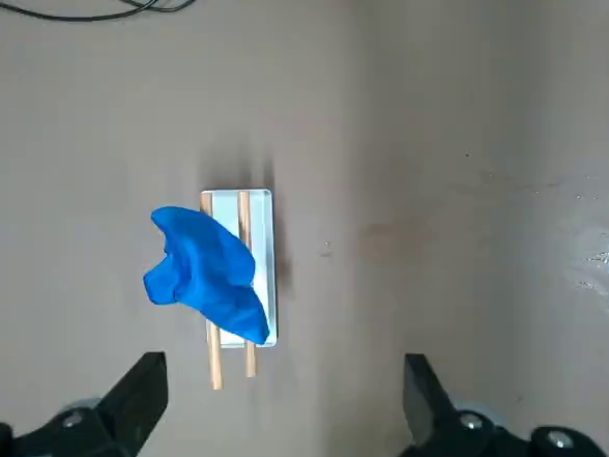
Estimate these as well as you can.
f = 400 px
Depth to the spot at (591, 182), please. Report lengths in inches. 23.4 in
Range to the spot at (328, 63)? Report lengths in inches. 22.7 in
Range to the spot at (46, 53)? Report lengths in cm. 57.7 cm
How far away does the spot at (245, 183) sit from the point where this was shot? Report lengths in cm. 59.7 cm
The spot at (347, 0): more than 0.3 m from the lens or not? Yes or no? yes
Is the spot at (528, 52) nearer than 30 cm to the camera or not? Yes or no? no
